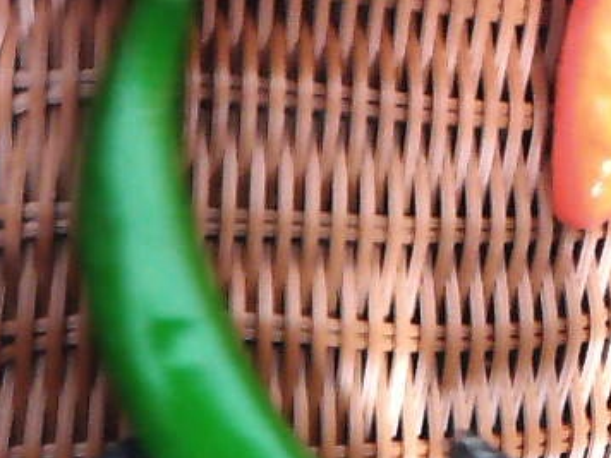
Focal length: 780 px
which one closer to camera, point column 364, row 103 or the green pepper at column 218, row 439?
The green pepper at column 218, row 439 is the nearer one.
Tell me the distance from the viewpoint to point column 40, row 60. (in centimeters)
The depth is 14.2 centimetres.
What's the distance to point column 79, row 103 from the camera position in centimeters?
It's about 14.3 centimetres away.
